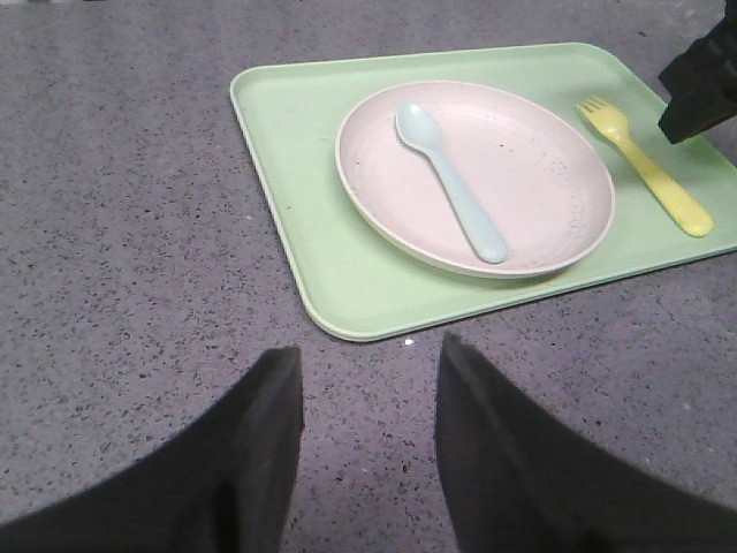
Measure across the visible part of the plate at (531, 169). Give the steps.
Real span ≈ 19.2 cm
Opposite edges: (339, 134), (610, 225)
Span in the image = √((610 − 339)² + (225 − 134)²) = 286 px
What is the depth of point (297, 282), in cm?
32.6
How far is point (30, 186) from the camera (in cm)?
36.6
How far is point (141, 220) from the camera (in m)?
0.360
